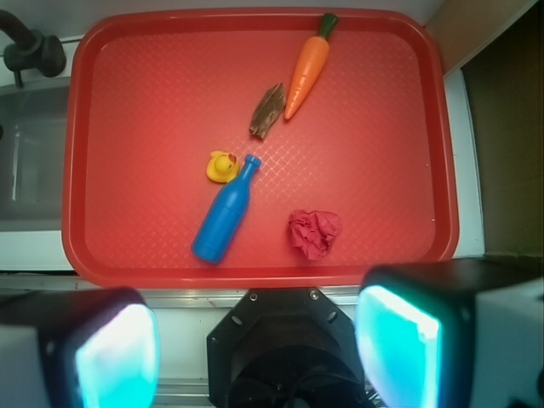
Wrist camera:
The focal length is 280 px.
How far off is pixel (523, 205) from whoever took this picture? 263 mm
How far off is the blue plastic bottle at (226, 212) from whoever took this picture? 264 mm
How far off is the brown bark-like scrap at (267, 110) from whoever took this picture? 290 mm
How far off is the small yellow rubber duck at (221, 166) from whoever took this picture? 271 mm
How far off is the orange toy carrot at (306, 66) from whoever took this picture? 297 mm
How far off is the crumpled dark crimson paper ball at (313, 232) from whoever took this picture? 255 mm
